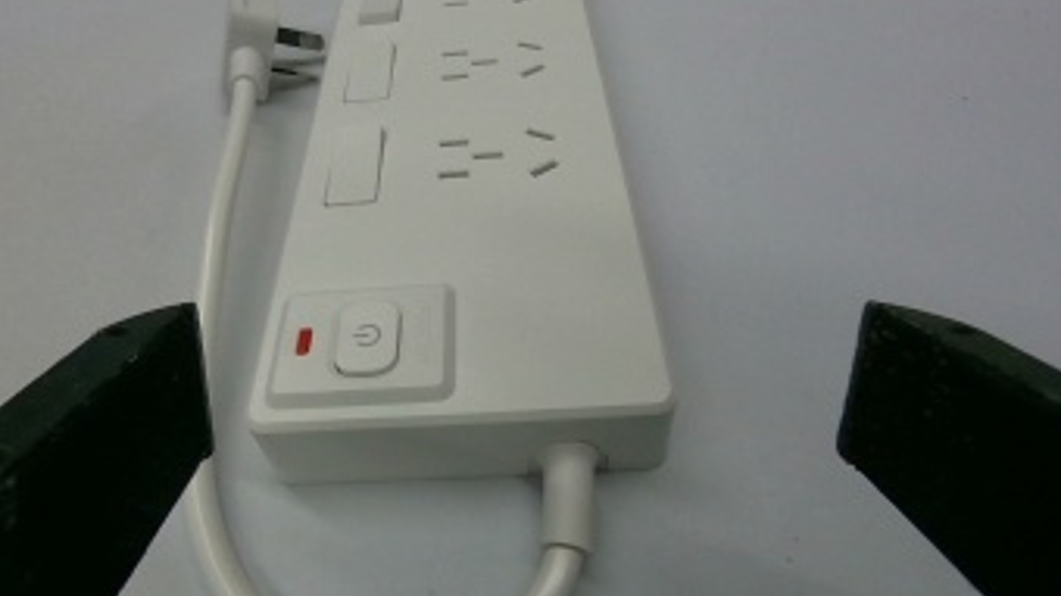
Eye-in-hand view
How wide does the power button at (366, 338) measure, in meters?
0.012 m.
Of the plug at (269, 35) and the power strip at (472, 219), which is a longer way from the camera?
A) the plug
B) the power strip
A)
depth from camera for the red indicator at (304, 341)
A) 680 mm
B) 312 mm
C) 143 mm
C)
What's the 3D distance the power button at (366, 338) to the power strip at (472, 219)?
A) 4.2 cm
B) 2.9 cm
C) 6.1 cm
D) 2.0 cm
A)
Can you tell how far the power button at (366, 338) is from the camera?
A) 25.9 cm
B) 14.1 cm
B)
